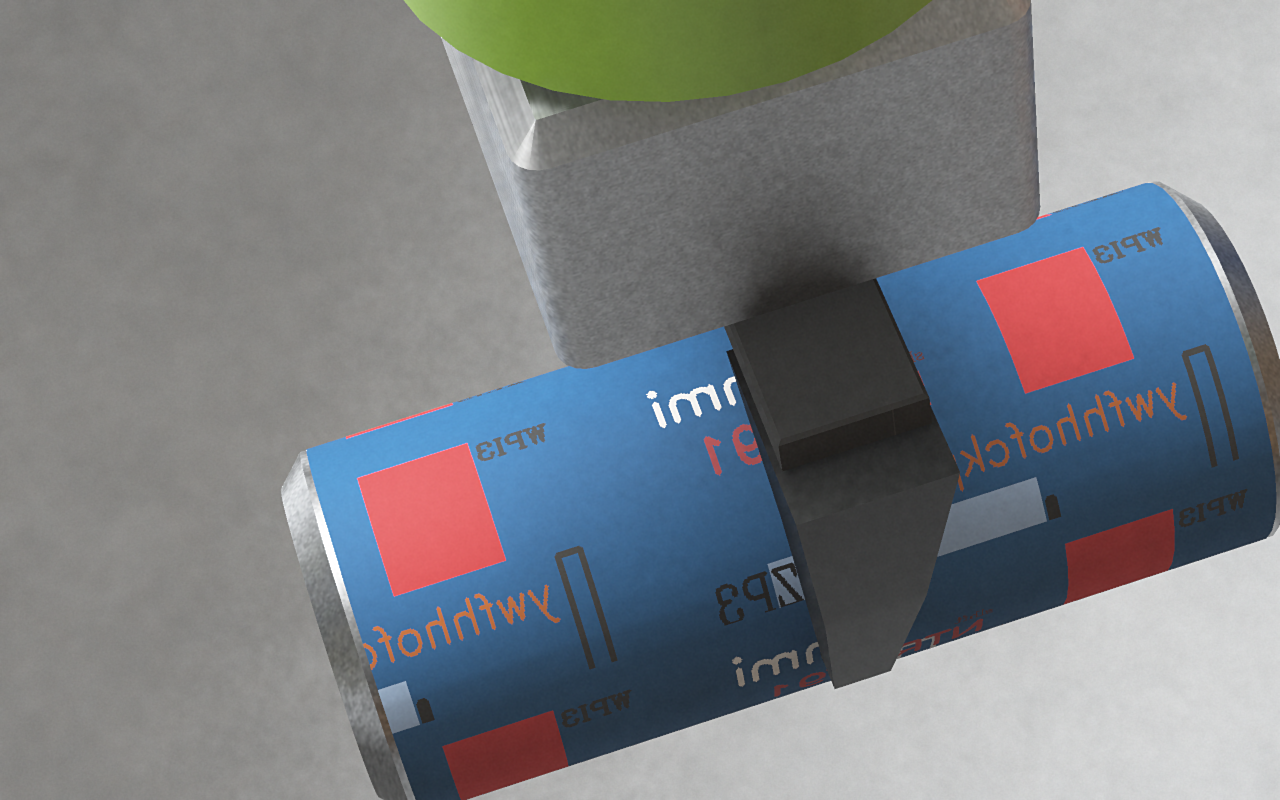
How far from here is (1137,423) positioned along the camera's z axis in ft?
1.471

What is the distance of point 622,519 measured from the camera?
444 millimetres

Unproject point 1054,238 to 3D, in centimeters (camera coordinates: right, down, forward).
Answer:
(5.7, -2.2, 46.1)

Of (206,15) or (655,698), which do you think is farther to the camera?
(206,15)

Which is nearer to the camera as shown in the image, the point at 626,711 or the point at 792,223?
the point at 792,223

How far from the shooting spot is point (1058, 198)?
1849mm

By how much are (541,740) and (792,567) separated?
0.041 m

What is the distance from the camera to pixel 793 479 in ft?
1.255

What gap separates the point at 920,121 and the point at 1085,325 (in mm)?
91

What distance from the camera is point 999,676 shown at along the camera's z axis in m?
1.672

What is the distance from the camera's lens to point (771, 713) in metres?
1.662

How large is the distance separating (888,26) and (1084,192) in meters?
1.519

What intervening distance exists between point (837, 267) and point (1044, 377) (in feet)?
0.244

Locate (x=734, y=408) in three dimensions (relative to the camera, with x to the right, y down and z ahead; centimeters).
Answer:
(1.3, 0.1, 44.9)

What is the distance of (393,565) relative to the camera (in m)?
0.442

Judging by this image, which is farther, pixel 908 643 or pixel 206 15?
pixel 206 15

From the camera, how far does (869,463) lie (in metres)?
0.382
